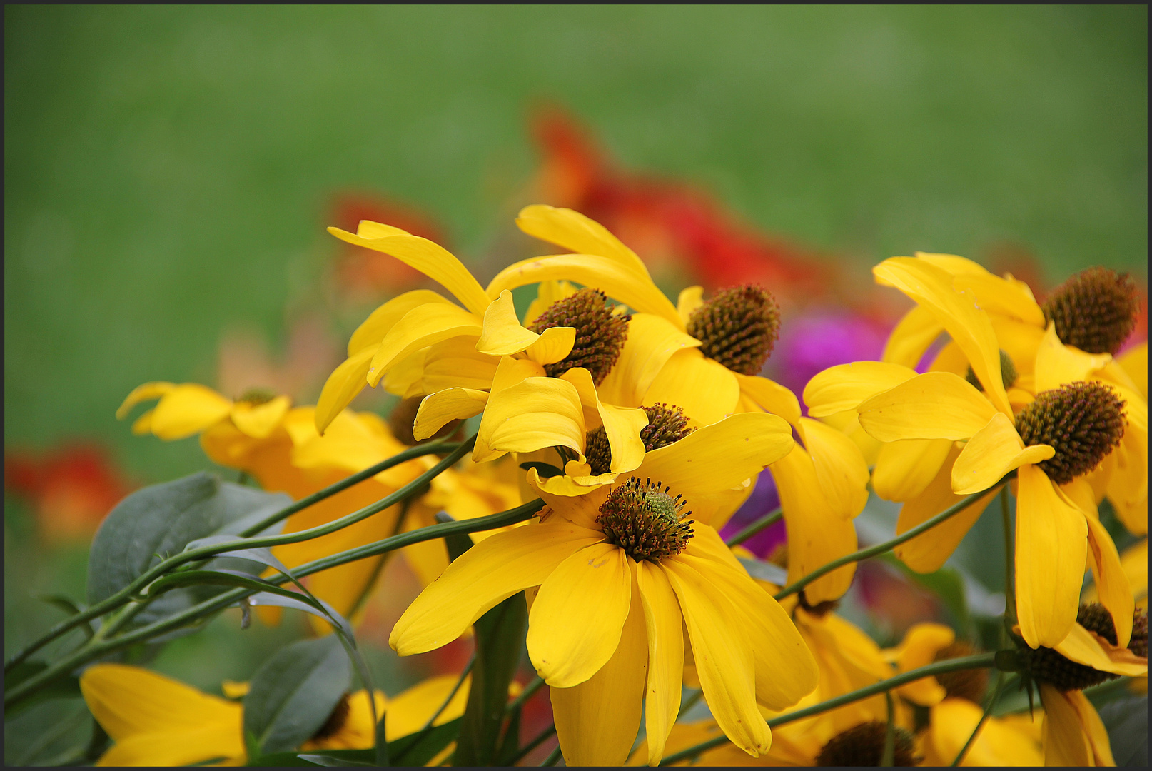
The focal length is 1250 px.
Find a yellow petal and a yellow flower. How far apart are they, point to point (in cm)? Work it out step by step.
Yellow petal: at (485, 581), depth ~ 23.3 cm
Yellow flower: at (635, 600), depth ~ 24.3 cm
Difference in the image plane ~ 2.9 cm
Depth difference = 24.3 - 23.3 = 1.0 cm
Total distance = sqrt(difference in the image plane**2 + depth difference**2) = sqrt(2.9**2 + 1.0**2) = 3.1 cm
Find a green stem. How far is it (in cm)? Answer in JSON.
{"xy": [847, 699], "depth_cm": 27.3}
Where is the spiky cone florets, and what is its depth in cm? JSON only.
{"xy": [1074, 669], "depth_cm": 28.8}
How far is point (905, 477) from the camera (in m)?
0.27
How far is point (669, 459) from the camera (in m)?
0.24
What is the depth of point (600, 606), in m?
0.23
